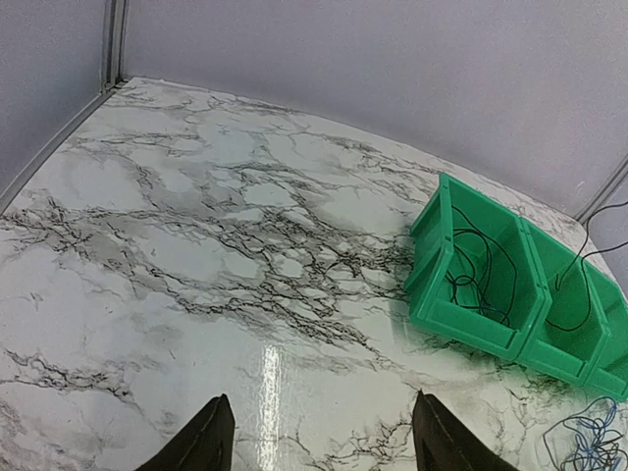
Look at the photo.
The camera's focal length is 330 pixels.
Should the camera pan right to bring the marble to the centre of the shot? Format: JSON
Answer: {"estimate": "no"}
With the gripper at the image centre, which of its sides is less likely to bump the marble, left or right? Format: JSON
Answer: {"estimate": "right"}
